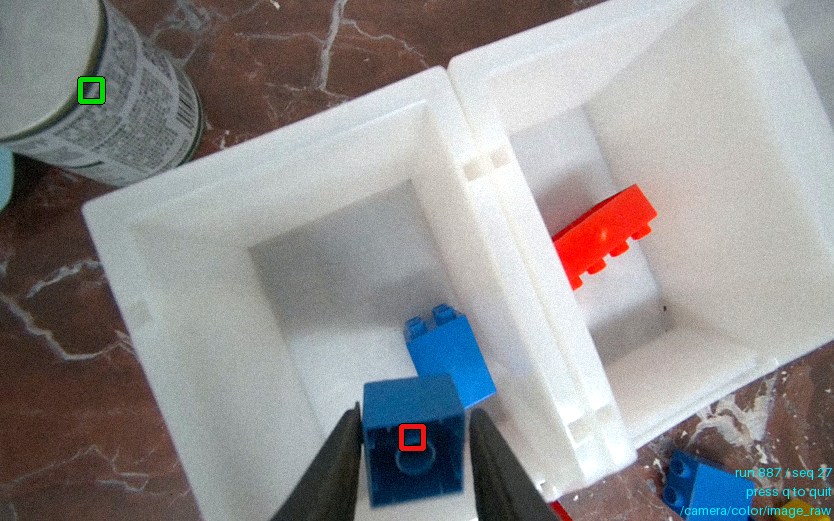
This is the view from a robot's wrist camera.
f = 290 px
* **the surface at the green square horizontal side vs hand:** left
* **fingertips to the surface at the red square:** 4 millimeters
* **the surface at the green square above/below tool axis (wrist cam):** up 91 millimeters
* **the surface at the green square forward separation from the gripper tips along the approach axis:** 63 millimeters
